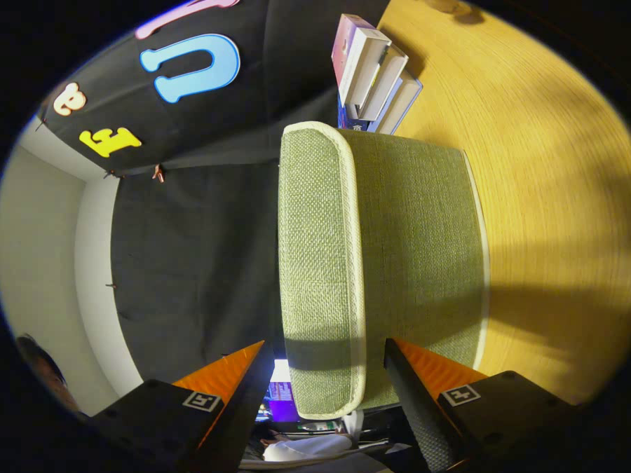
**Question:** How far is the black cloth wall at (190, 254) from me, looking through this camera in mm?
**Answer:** 1059

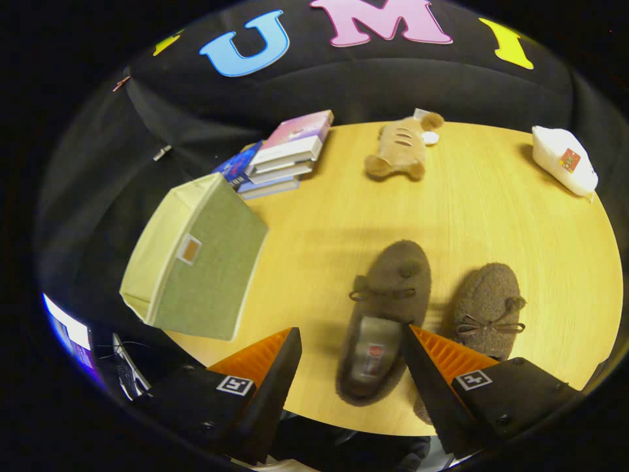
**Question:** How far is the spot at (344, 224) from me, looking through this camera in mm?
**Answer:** 381

